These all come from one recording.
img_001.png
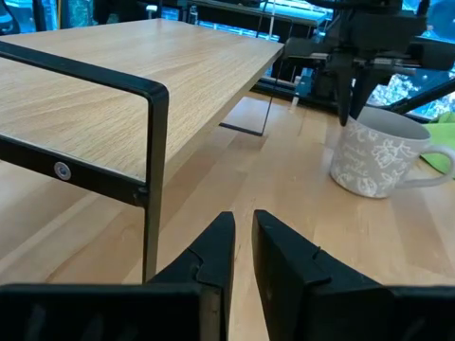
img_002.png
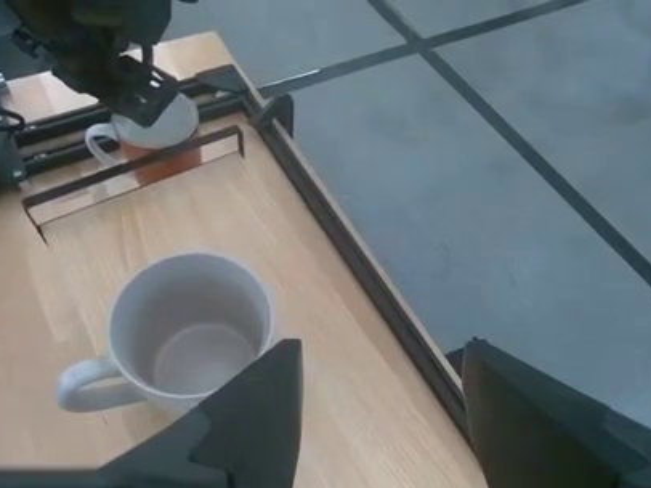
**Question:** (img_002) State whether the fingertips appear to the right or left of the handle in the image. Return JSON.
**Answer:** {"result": "right"}

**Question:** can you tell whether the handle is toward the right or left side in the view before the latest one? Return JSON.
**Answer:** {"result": "right"}

